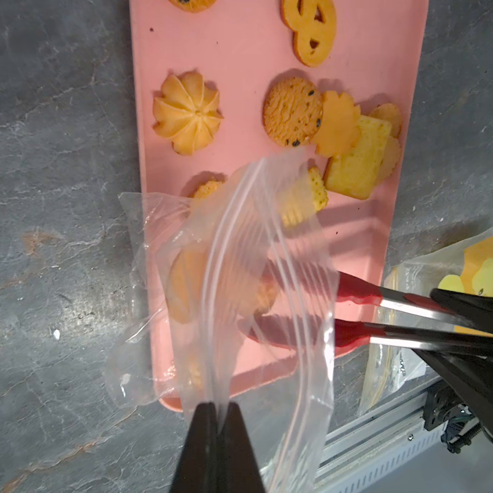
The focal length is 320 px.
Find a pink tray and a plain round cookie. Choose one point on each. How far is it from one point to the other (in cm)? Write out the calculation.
Pink tray: at (232, 40), depth ≈ 19.5 cm
Plain round cookie: at (293, 108), depth ≈ 21.1 cm
Offset in the image plane ≈ 5.2 cm
Depth offset = 21.1 − 19.5 = 1.6 cm
Straight-line distance = √(offset in the image plane² + depth offset²) = √(5.2² + 1.6²) = 5.4 cm
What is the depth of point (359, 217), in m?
0.28
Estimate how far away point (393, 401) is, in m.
0.41
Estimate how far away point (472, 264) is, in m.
0.33
